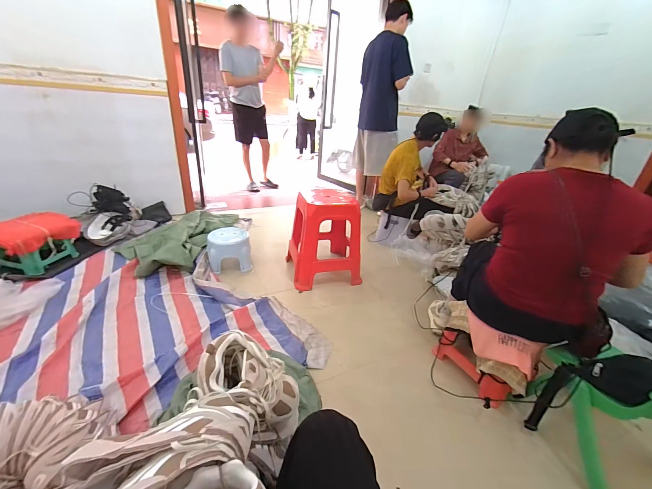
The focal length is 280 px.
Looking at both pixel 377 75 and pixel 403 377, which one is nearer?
pixel 403 377

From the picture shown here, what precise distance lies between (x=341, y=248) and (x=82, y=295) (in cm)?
150.3

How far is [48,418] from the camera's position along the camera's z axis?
742 mm

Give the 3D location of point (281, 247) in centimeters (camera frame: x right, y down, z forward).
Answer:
(-33.4, 2.1, 213.1)

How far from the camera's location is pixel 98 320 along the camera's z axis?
1317 mm

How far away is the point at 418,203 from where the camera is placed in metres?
2.106

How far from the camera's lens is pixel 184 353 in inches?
44.34

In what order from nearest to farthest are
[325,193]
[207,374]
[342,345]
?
1. [207,374]
2. [342,345]
3. [325,193]

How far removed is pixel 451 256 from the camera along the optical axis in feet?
5.069

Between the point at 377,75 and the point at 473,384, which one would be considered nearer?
the point at 473,384

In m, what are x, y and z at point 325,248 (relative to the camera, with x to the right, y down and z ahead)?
(-0.004, 0.031, 2.069)

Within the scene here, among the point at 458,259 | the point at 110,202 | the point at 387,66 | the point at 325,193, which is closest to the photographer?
the point at 458,259

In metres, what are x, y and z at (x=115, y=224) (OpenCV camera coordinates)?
(-1.466, -0.137, 1.971)

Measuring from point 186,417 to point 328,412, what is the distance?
24.3cm

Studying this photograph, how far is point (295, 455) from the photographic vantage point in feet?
1.571

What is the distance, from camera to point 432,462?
34.25 inches

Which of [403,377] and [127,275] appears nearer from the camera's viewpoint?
[403,377]

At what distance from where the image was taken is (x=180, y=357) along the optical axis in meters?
1.114

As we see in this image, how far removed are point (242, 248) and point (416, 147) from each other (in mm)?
1365

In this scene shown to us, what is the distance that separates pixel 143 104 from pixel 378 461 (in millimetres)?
2830

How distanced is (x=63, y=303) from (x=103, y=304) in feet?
0.660

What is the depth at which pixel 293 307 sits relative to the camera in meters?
1.491

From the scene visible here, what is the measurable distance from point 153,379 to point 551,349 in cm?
145.4
